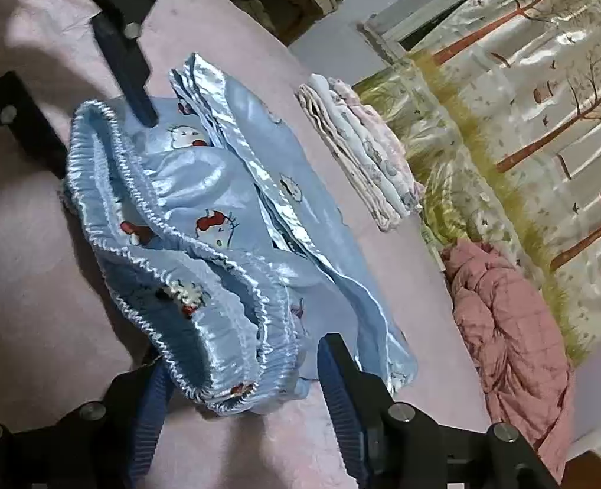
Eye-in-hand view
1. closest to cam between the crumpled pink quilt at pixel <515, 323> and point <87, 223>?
point <87, 223>
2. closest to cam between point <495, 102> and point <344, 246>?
point <344, 246>
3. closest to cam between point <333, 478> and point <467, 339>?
point <333, 478>
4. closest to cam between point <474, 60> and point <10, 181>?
point <10, 181>
